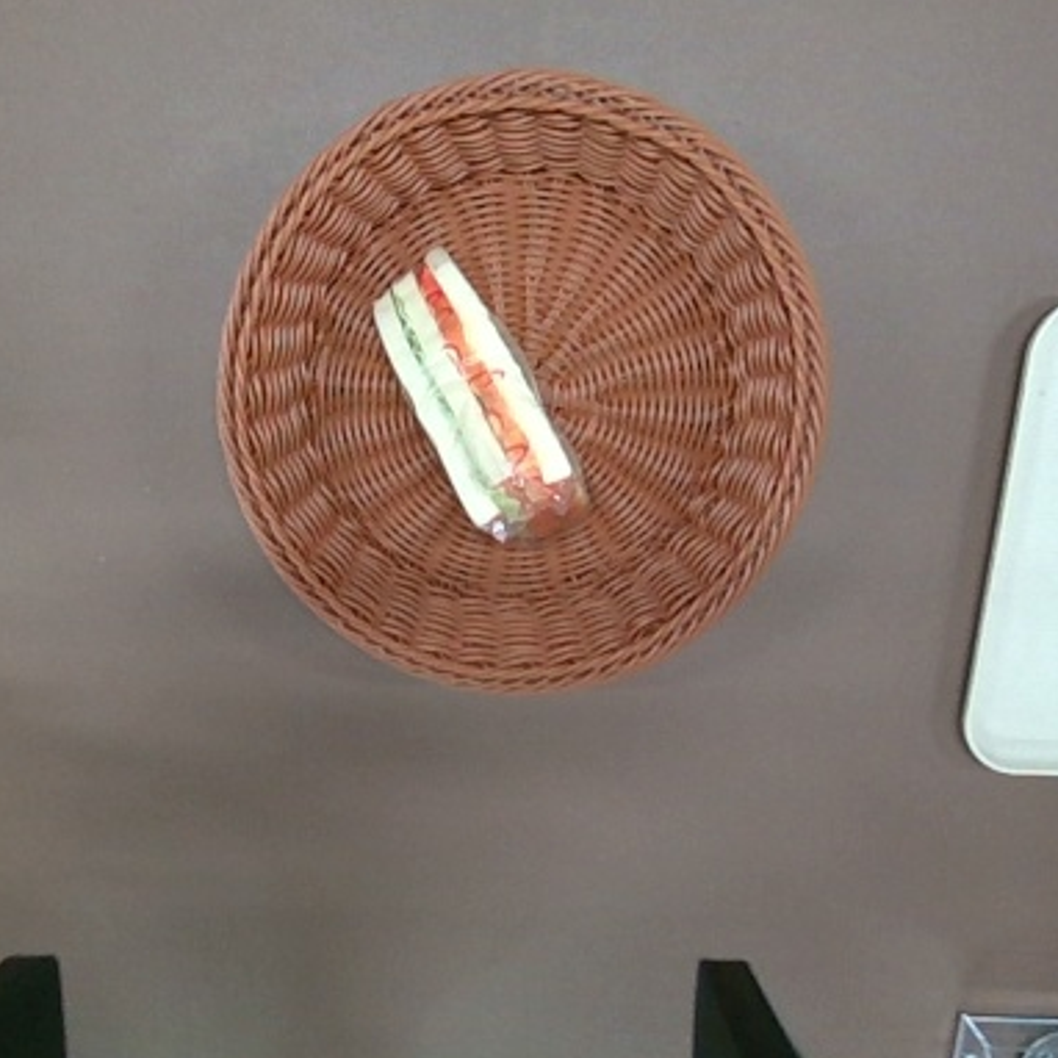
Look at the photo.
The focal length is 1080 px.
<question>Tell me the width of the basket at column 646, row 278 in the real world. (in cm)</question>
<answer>28.8 centimeters</answer>
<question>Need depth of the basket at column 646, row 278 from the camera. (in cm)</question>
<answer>53.8 centimeters</answer>
